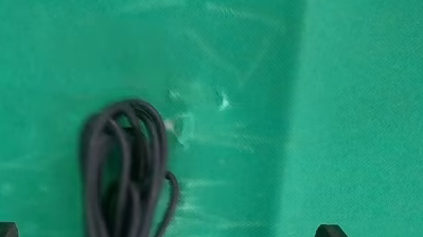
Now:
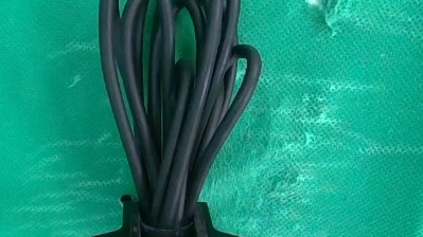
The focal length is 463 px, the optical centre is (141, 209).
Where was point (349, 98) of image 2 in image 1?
[203, 191]
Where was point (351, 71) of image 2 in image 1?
[200, 173]
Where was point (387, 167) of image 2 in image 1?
out of view
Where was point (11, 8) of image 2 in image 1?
out of view
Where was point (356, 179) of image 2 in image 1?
out of view
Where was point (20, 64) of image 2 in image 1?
out of view
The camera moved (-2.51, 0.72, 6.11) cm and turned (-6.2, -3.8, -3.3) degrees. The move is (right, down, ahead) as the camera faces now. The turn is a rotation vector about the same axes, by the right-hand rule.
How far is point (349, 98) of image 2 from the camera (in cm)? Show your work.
In image 1: (203, 191)
Lens distortion: small
With the camera's turn undone = (203, 191) rotated by (6.2, 3.8, 3.3) degrees = (238, 145)
Disparity in x = 238 − 349 = -111 px
Pixels from centre = 238 − 141 = 97 px
Depth = (focal length × move right − pixels from centre × move ahead) / disparity = (463 × (-2.51) − 97 × 6.11) / (-111) = (-1162.13 − 592.67) / (-111) = -1754.8 / (-111) = 15.8 cm
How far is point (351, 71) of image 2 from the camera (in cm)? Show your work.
In image 1: (200, 173)
Lens distortion: small
With the camera's turn undone = (200, 173) rotated by (6.2, 3.8, 3.3) degrees = (236, 126)
Disparity in x = 236 − 351 = -115 px
Pixels from centre = 236 − 141 = 95 px
Depth = (focal length × move right − pixels from centre × move ahead) / disparity = (463 × (-2.51) − 95 × 6.11) / (-115) = (-1162.13 − 580.45) / (-115) = -1742.58 / (-115) = 15.2 cm
